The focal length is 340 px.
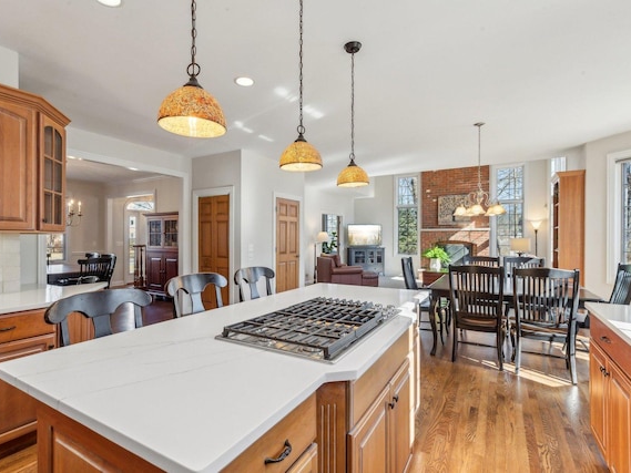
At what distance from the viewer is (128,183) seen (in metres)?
7.67

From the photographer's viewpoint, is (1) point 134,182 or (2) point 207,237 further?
(1) point 134,182

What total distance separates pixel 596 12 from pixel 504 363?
2995 mm

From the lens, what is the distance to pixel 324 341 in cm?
120

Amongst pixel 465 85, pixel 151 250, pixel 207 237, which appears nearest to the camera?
pixel 465 85

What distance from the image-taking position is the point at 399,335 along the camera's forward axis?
1.48m

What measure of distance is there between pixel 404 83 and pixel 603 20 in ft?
4.40

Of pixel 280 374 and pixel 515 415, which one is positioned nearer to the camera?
pixel 280 374

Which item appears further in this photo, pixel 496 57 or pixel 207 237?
pixel 207 237

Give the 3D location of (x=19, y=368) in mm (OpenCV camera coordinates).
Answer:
(-929, 414, 1018)

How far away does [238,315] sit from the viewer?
5.76ft

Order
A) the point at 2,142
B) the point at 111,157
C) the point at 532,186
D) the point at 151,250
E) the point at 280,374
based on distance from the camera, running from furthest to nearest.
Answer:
the point at 532,186 → the point at 151,250 → the point at 111,157 → the point at 2,142 → the point at 280,374

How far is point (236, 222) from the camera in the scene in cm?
497

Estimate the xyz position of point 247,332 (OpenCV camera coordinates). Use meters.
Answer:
(-0.27, 0.39, 1.34)

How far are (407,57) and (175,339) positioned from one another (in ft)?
8.32

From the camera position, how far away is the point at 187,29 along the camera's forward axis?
7.19 ft

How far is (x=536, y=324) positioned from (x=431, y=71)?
8.11 ft

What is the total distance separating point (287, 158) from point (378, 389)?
1362mm

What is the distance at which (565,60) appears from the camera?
2.76m

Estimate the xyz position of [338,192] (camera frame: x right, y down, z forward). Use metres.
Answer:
(0.71, -1.38, 10.52)

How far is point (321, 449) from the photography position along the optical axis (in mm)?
1042

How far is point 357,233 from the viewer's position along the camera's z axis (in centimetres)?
1113

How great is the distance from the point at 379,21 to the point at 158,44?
154 centimetres
